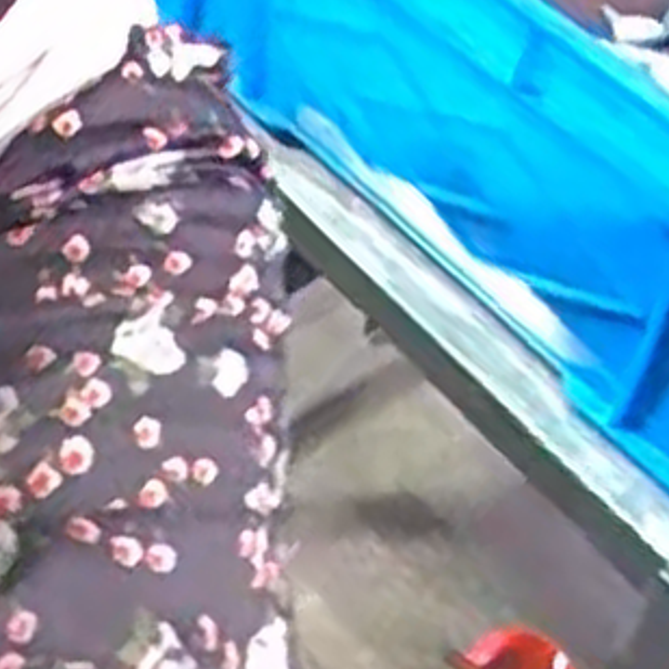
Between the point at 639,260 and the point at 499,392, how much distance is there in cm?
10.5

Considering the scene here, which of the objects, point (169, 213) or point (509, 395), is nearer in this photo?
point (169, 213)

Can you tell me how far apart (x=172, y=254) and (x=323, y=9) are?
410mm

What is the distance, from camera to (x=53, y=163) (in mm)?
246

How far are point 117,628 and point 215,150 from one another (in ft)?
0.306

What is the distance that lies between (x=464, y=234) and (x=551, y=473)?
4.15 inches

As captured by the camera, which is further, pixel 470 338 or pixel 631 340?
pixel 470 338

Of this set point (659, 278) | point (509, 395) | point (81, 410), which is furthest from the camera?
point (509, 395)

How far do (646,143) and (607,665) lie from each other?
2.555ft

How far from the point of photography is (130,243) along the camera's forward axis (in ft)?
0.794

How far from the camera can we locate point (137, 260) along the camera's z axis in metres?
0.240

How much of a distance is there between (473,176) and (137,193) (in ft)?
1.250

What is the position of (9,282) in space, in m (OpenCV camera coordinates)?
(-0.051, -0.008, 0.235)

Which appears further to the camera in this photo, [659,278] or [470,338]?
[470,338]

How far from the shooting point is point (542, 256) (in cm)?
61.3

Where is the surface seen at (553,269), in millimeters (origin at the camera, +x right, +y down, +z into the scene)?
(88, -27, 613)

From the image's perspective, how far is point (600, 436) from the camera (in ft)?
2.073

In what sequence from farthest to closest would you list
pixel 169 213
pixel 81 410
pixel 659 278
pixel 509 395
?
pixel 509 395 → pixel 659 278 → pixel 169 213 → pixel 81 410

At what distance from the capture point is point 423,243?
2.185 ft

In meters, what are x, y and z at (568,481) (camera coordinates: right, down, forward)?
(0.096, 0.060, 0.635)

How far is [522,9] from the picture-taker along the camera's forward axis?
53.5cm

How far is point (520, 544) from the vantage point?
4.190 feet

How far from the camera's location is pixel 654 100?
51.4 cm
